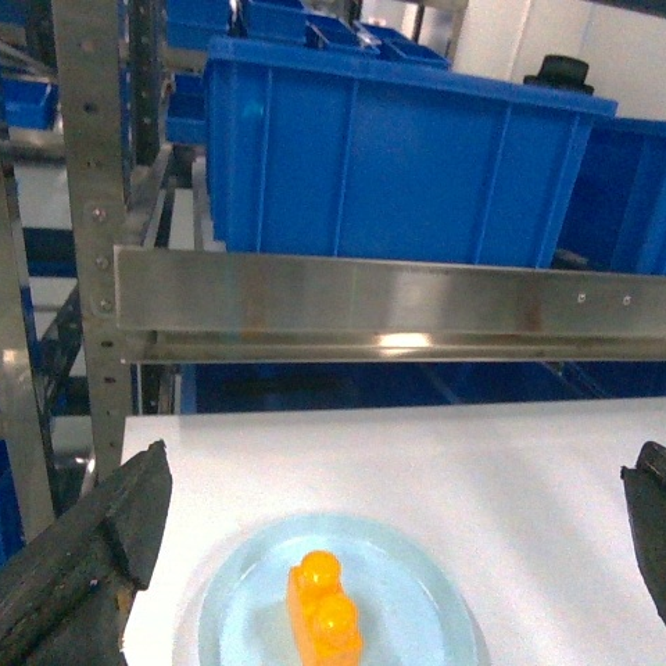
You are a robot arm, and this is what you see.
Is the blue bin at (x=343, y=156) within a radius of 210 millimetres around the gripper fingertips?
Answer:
no
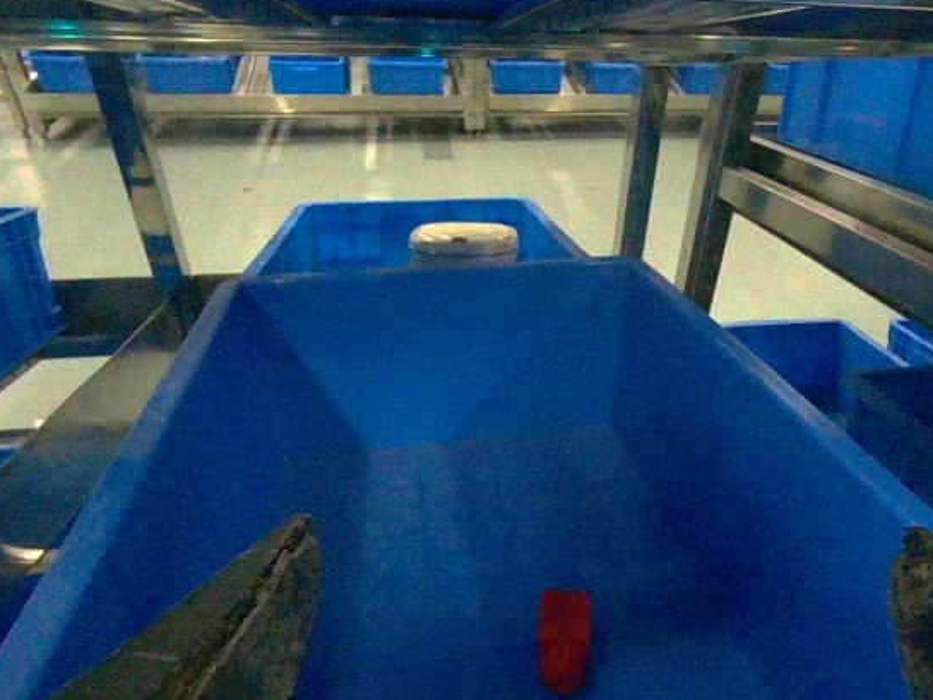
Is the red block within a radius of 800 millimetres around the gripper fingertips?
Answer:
yes
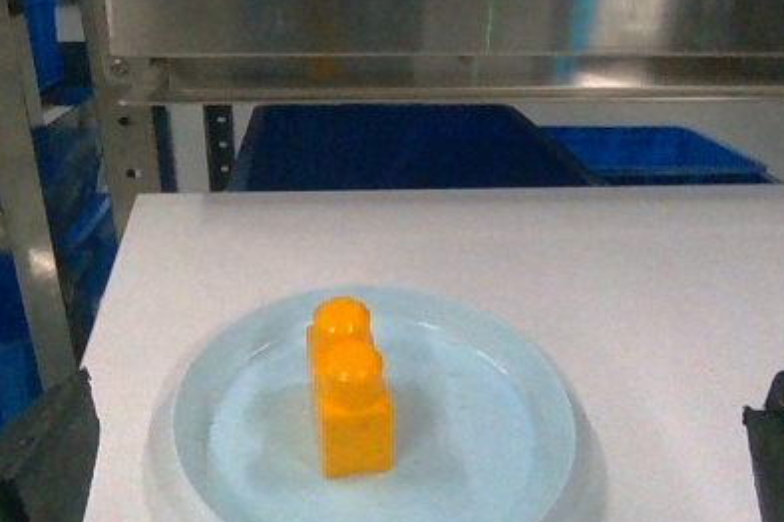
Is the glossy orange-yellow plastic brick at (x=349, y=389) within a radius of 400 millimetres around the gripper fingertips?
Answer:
yes
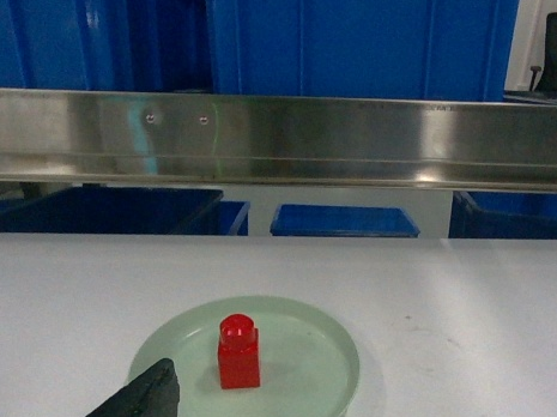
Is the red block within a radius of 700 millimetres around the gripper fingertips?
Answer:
yes
